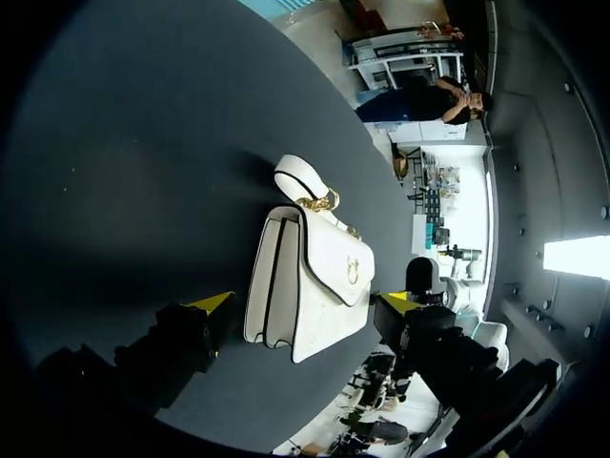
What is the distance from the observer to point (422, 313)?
0.228 ft

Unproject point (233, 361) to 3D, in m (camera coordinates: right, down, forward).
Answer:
(-0.072, 0.134, 0.160)

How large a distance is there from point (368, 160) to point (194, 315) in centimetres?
48.0

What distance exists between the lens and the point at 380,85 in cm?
299.2

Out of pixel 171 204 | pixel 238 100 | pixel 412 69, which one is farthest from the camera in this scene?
pixel 412 69

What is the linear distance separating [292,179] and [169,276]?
13.3 cm

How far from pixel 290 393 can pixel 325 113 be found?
45.0 cm

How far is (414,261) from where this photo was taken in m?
0.363

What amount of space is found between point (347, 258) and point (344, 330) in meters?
0.093

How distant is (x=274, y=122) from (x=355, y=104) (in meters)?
3.247

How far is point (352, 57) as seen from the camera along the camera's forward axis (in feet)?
8.219

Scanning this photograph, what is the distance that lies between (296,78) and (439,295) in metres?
0.407

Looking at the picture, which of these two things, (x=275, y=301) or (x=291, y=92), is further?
(x=291, y=92)

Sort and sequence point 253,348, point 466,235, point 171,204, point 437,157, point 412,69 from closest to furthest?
point 171,204 → point 253,348 → point 412,69 → point 466,235 → point 437,157

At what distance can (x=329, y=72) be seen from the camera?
6.661ft

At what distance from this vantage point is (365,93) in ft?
9.291

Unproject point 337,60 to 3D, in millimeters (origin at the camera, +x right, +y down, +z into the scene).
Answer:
(491, -2477, 2226)

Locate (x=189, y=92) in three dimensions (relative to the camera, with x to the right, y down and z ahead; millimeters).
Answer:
(-94, -109, 116)

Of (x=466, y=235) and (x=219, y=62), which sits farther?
(x=466, y=235)

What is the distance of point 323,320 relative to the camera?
0.181 metres

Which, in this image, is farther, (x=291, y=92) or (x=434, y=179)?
(x=434, y=179)

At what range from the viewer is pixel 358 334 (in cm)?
45.6

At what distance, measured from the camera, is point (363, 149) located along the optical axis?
1.416 feet
